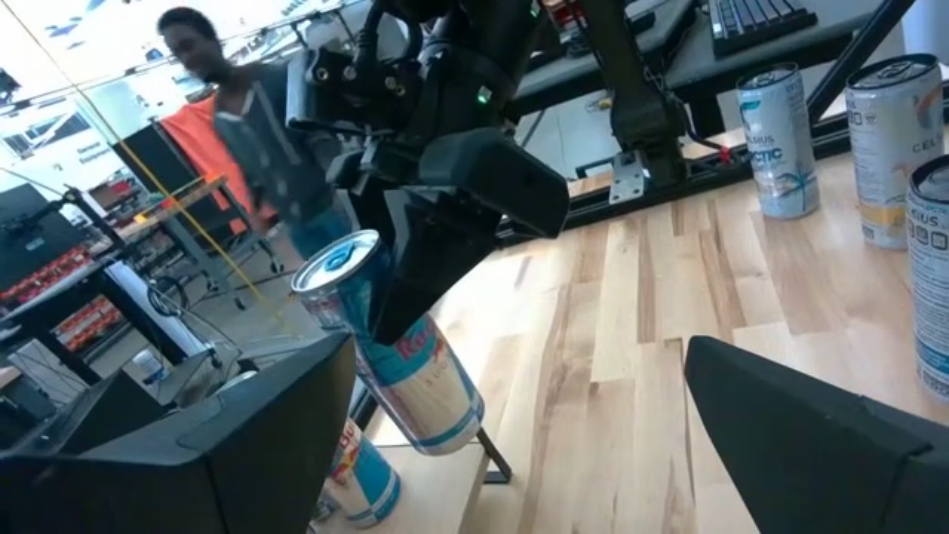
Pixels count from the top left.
If a vertical crop line were drawn between the blue-and-white can seen at <412, 376> and the white can seen at <924, 198>, which side, right or left, should you keep to retain the white can seen at <924, 198>?
1: left 2: right
2
Scanning the photo from top to bottom, do you reach the white can seen at <924, 198> before the blue-and-white can seen at <412, 376>?
1: yes 2: no
1
Scanning the photo from left to right, which object comes up first: the white can seen at <924, 198> or the blue-and-white can seen at <412, 376>?
1: the white can 2: the blue-and-white can
2
